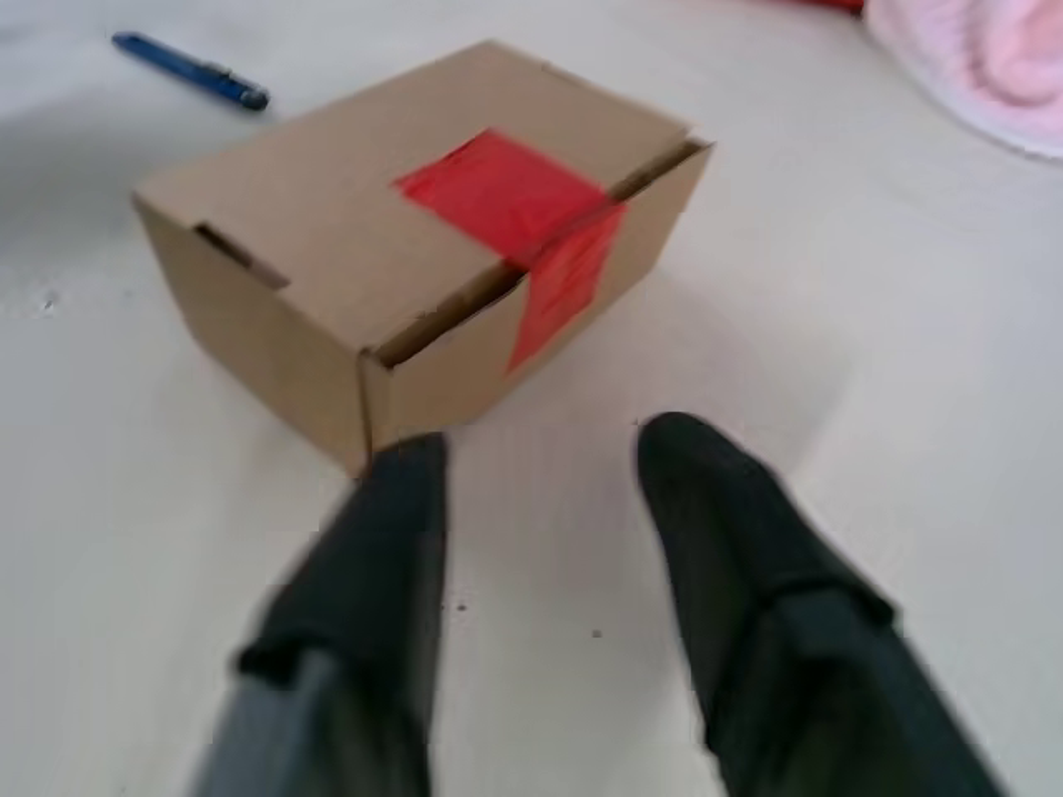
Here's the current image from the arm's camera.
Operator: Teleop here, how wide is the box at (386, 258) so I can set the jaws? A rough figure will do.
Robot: 105 mm
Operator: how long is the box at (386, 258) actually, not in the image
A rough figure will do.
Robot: 164 mm
